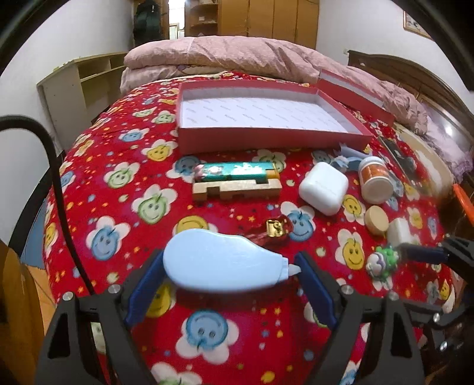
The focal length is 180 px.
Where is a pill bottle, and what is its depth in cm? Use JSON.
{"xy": [376, 185], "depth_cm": 14.5}
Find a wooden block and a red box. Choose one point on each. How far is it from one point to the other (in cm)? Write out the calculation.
Wooden block: at (226, 189), depth ≈ 15.0 cm
Red box: at (196, 139), depth ≈ 17.0 cm
Gap in the image plane ≈ 5.9 cm
Depth gap = 17.0 - 15.0 = 2.0 cm
Straight-line distance = sqrt(gap in the image plane^2 + depth gap^2) = sqrt(5.9^2 + 2.0^2) = 6.2 cm
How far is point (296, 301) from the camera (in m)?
0.106
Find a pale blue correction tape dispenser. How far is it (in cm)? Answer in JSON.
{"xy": [201, 259], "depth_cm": 10.2}
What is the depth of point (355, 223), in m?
0.146
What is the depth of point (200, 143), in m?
0.174
